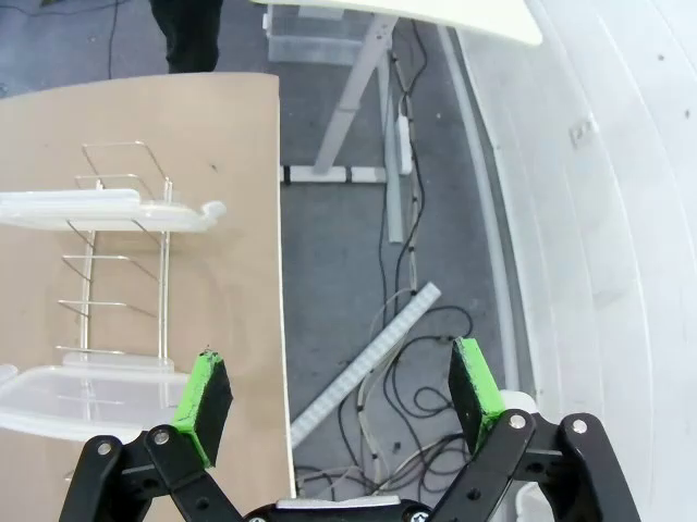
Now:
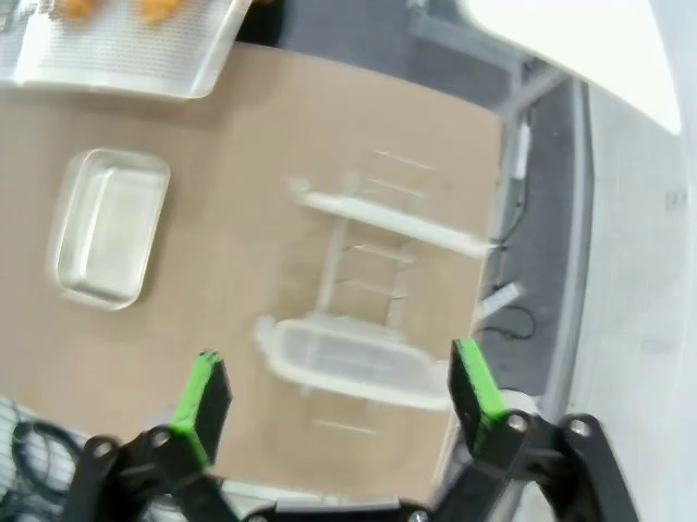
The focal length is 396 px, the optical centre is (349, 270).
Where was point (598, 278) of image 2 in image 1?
[526, 249]
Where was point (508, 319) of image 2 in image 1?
[437, 322]
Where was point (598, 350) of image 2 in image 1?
[549, 324]
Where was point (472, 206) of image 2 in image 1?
[244, 180]
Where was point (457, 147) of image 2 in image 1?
[219, 121]
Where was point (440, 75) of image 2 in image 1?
[299, 92]
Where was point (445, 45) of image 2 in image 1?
[300, 61]
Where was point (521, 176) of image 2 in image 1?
[409, 170]
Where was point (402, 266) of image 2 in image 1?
[164, 277]
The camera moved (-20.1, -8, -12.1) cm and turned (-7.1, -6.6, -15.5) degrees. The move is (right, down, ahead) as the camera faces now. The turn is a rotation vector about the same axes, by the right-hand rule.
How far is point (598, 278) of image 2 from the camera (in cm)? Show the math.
In image 1: (526, 249)
Lens distortion: too large to triangulate
Estimated depth ≈ 146.8 cm
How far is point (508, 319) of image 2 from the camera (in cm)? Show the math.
In image 1: (437, 322)
Lens distortion: too large to triangulate
Estimated depth ≈ 150.4 cm
